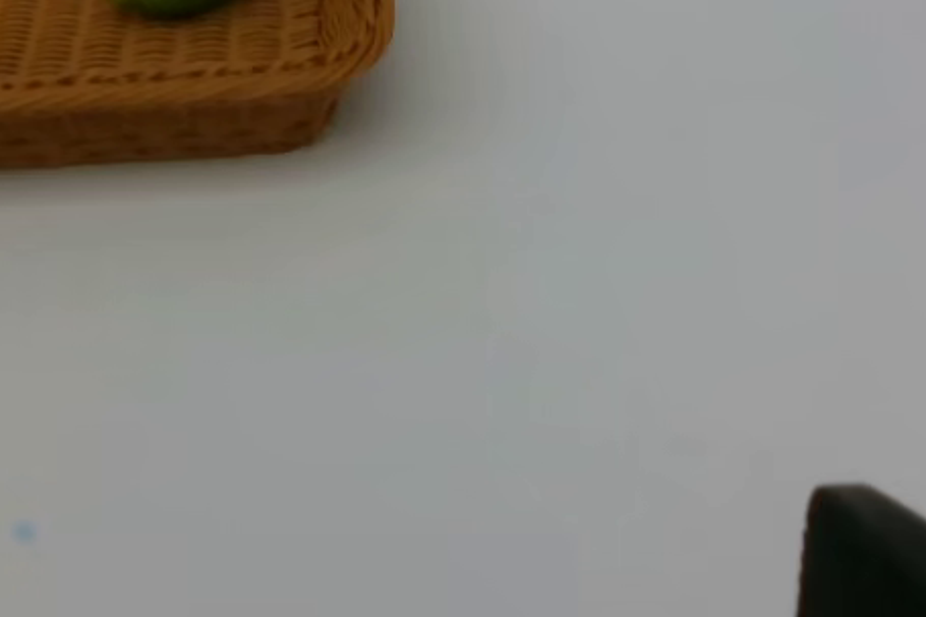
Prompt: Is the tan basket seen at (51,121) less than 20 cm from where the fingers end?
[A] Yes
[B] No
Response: [B]

